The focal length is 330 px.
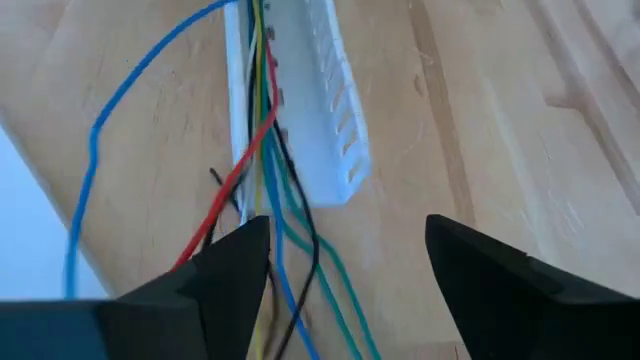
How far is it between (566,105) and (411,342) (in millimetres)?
197

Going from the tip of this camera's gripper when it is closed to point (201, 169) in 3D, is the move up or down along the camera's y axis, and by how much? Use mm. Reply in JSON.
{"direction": "up", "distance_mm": 24}

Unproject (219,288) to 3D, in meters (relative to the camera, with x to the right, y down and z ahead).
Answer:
(-0.020, 0.023, 0.068)

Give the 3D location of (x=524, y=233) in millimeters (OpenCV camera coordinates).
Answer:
(109, 28, 170)

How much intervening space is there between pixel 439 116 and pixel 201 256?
167 millimetres

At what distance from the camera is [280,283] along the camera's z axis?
5.38 inches

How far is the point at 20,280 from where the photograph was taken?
0.399 ft

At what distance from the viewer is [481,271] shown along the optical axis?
0.08 metres

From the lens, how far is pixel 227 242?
0.279ft

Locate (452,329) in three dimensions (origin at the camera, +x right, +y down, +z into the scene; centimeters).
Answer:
(5.9, 6.5, 14.1)

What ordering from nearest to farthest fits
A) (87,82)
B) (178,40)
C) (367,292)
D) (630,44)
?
(367,292), (87,82), (178,40), (630,44)

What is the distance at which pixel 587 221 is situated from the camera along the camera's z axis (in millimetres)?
181

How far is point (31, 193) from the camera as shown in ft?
0.45

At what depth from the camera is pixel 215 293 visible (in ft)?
0.22

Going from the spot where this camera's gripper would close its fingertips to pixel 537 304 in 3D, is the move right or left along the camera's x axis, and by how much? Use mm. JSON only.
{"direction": "right", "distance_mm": 31}

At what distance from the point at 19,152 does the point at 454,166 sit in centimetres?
21.2

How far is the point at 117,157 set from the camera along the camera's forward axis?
0.492 ft

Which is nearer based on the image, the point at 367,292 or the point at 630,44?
the point at 367,292

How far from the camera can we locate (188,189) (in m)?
0.15

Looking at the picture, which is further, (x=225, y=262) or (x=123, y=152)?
(x=123, y=152)

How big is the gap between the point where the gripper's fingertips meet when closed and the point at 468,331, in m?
0.04

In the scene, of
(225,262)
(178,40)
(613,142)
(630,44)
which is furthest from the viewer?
(630,44)

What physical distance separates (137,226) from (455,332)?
0.14 m

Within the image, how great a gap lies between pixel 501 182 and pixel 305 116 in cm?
11.6

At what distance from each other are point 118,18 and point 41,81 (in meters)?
0.06

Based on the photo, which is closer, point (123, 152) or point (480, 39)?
point (123, 152)

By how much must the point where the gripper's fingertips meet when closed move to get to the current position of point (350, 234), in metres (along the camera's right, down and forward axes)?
(0.005, 0.007, 0.044)
